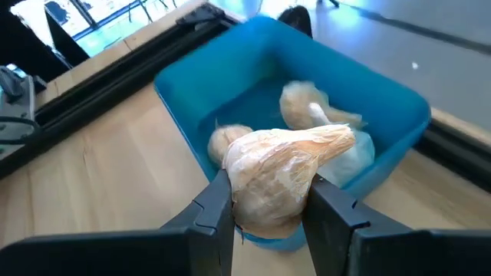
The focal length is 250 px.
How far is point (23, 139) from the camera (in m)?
0.304
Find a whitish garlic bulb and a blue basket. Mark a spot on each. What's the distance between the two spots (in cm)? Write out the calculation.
Whitish garlic bulb: at (273, 159), depth ≈ 8.8 cm
Blue basket: at (220, 87), depth ≈ 26.3 cm
Gap across the image ≈ 7.3 cm
Depth gap = 26.3 − 8.8 = 17.5 cm
Straight-line distance = √(gap across the image² + depth gap²) = √(7.3² + 17.5²) = 19.0 cm
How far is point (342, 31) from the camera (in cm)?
171.0
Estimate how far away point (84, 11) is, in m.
2.443
